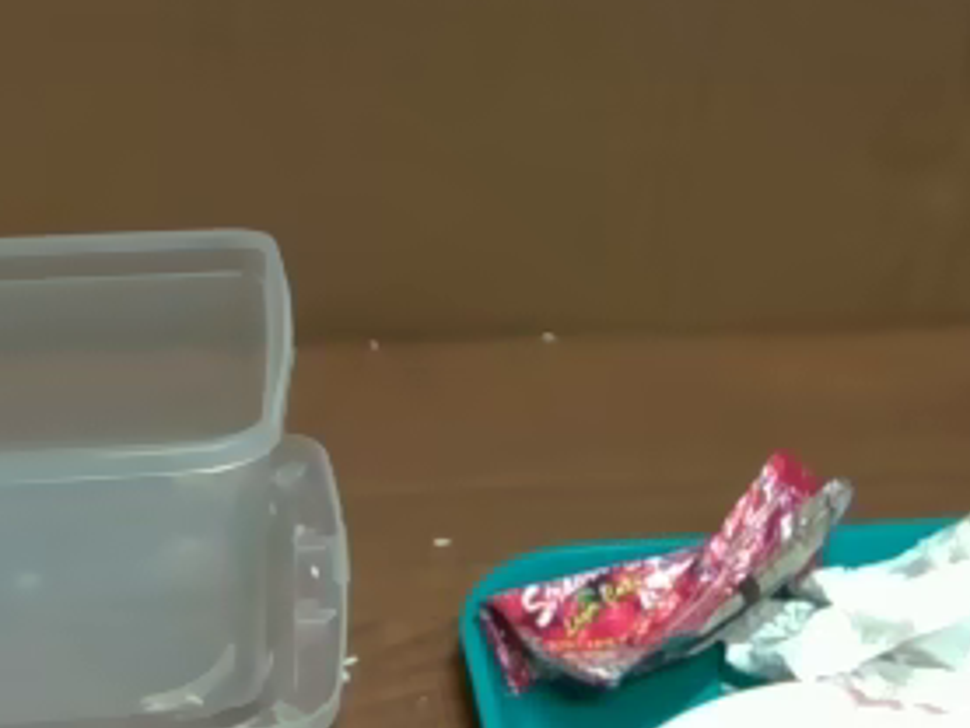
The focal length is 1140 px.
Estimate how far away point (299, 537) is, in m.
0.440
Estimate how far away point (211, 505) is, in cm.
30.1
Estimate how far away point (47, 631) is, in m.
0.382
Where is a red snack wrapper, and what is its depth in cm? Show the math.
Pixel: (586, 628)
Edge pixels: (504, 670), (848, 496)
Apparent span = √((848 − 504)² + (670 − 496)²) = 386 px
Actual span ≈ 13.3 cm
Distance from the camera = focal length × actual span / apparent span = 1140 × 13.3 / 386 = 39.3 cm
